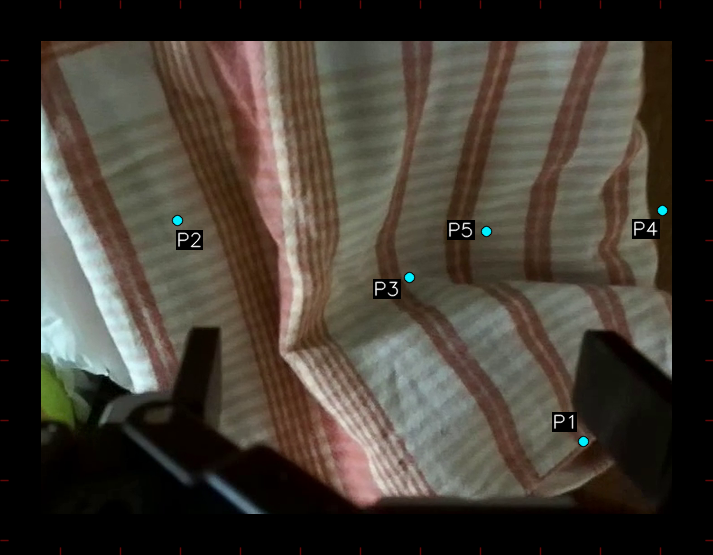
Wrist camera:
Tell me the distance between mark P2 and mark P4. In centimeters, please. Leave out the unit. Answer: 20.4
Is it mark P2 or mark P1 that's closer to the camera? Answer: mark P2
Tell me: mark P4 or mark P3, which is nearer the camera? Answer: mark P3
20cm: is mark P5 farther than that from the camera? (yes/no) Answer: Yes.
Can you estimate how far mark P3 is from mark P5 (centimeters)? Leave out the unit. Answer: 3.3
